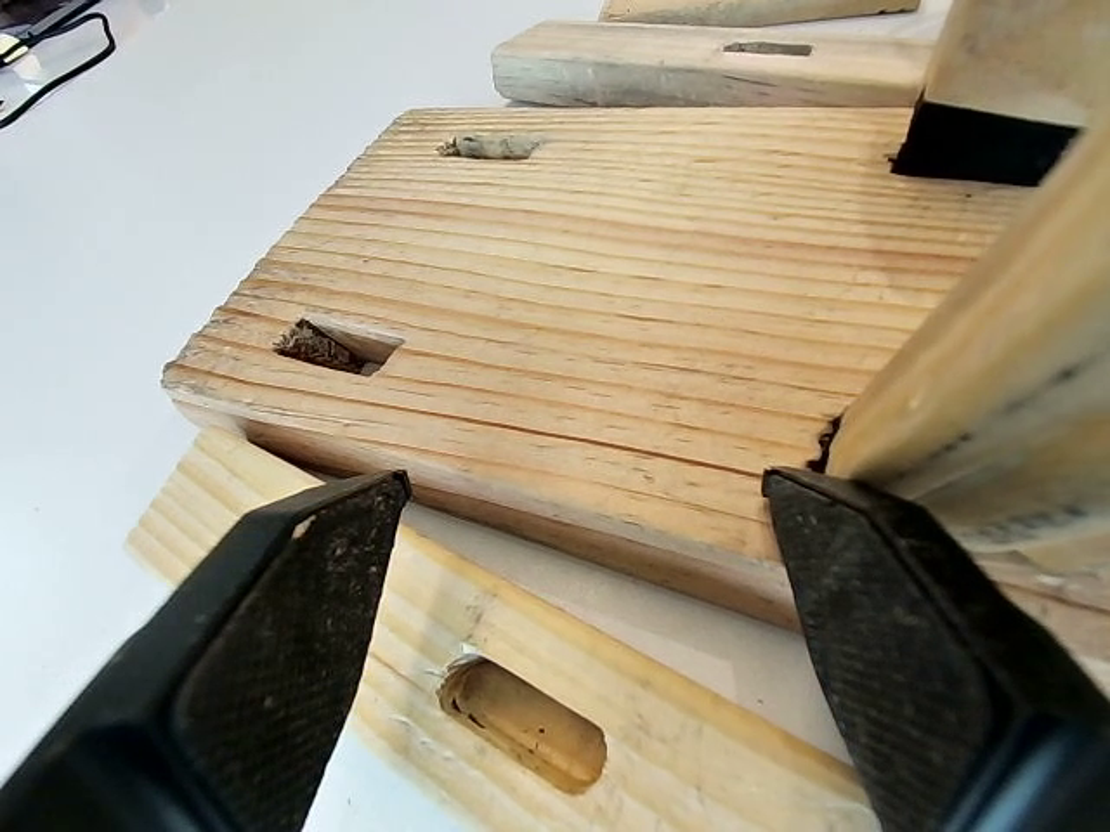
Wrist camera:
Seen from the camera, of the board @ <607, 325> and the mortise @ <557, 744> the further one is the board.
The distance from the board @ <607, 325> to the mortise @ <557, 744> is 91 mm.
